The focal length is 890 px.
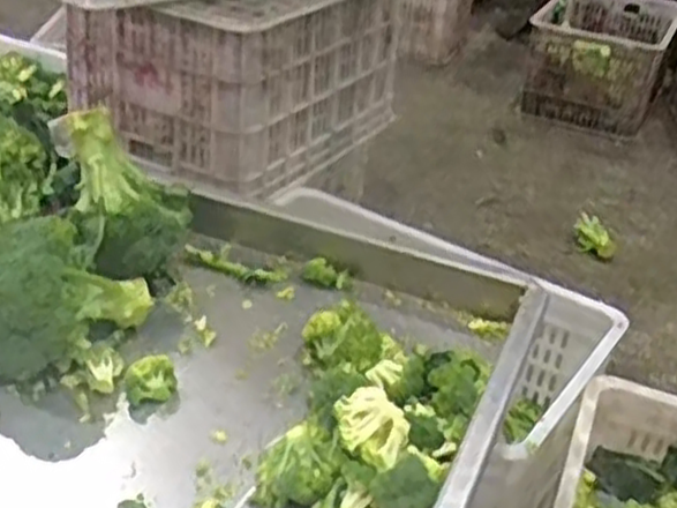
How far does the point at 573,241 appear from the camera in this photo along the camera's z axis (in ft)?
5.830

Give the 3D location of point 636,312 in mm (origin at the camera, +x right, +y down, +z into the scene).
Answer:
(562, 110, 1687)

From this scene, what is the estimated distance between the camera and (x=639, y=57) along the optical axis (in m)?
2.077

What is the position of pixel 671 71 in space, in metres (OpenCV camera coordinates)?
(0.797, -0.437, 2.135)

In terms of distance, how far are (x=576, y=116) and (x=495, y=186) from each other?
35.0 centimetres

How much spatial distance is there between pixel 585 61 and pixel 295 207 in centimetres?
107.4

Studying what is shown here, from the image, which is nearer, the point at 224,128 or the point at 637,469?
the point at 637,469

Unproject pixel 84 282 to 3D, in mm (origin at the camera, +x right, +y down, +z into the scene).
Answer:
(-213, 24, 747)

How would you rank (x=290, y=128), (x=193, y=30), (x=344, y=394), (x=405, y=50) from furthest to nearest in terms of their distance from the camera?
(x=405, y=50) > (x=290, y=128) > (x=193, y=30) > (x=344, y=394)

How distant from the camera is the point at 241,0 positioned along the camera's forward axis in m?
1.194

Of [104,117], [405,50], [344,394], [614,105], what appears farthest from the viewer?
[405,50]

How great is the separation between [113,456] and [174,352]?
13.1 cm

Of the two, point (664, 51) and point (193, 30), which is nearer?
point (193, 30)

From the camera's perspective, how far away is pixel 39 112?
154.1 centimetres

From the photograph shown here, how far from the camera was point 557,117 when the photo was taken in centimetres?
213.0

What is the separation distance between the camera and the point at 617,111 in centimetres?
203.3

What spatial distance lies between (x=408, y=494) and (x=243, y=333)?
262 millimetres

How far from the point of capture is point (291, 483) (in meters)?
0.633

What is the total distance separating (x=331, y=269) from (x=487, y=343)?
171mm

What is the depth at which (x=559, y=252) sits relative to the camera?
179.2cm

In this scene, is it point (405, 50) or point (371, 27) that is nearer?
point (371, 27)

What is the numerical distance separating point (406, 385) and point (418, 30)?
176.5 cm

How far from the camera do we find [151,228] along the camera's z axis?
82.2cm
